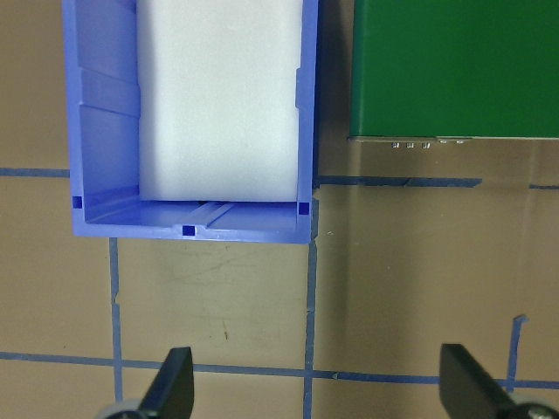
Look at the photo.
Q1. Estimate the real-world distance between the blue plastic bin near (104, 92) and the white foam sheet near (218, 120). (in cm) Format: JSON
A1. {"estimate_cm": 11.4}

